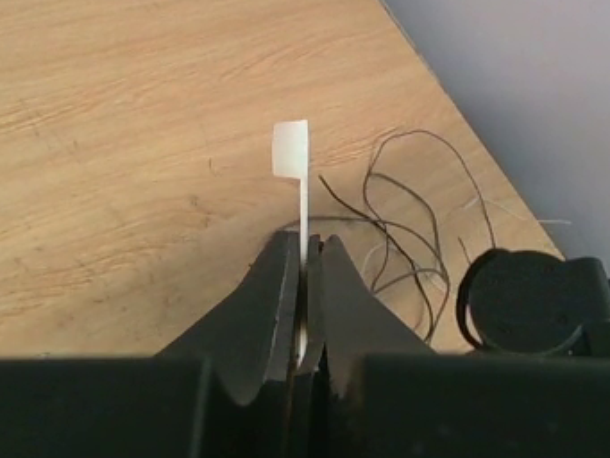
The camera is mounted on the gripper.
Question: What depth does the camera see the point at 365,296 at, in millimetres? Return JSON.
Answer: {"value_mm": 106}

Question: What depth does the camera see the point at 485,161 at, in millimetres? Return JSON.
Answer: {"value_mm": 868}

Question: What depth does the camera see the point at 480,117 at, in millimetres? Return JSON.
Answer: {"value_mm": 947}

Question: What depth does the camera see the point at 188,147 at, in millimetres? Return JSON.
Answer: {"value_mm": 586}

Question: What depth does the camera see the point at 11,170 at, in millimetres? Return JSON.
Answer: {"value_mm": 480}

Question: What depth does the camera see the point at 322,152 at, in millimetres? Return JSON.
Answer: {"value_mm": 689}

